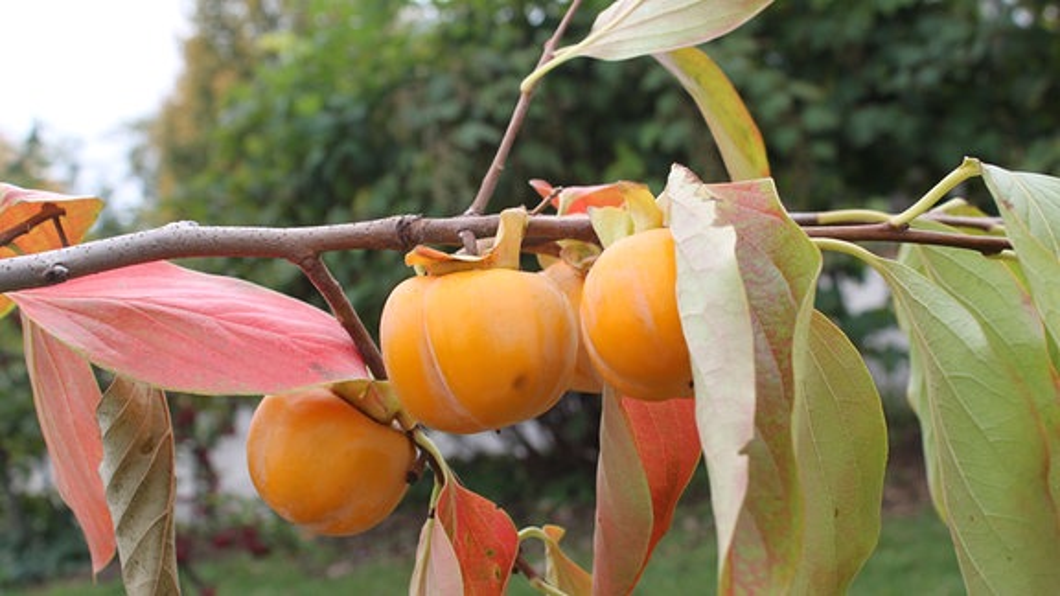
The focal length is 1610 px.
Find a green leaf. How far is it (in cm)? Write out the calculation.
Location: (720, 113)
Edge pixels: (681, 50), (762, 177)
Size in the image = sqrt((762 - 681)^2 + (177 - 50)^2) = 151 px
Real size ≈ 5.6 cm
Distance from the camera = focal length * real size / size in the image = 1610 * 5.6 / 151 = 59.7 cm
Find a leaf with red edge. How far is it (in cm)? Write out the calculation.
Location: (194, 332)
Edge pixels: (10, 295), (359, 357)
Size in the image = sqrt((359 - 10)^2 + (357 - 295)^2) = 354 px
Real size ≈ 10.9 cm
Distance from the camera = focal length * real size / size in the image = 1610 * 10.9 / 354 = 49.6 cm
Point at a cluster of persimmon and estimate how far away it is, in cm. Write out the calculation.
Location: (475, 368)
Edge pixels: (254, 479), (674, 269)
Size in the image = sqrt((674 - 254)^2 + (479 - 269)^2) = 470 px
Real size ≈ 13.5 cm
Distance from the camera = focal length * real size / size in the image = 1610 * 13.5 / 470 = 46.2 cm
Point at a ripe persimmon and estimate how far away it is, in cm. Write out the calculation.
Location: (477, 348)
Edge pixels: (383, 352), (576, 343)
Size in the image = sqrt((576 - 383)^2 + (352 - 343)^2) = 193 px
Real size ≈ 5.5 cm
Distance from the camera = focal length * real size / size in the image = 1610 * 5.5 / 193 = 45.9 cm
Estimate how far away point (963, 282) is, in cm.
55.1
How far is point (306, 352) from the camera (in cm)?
49.1
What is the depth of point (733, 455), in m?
0.40
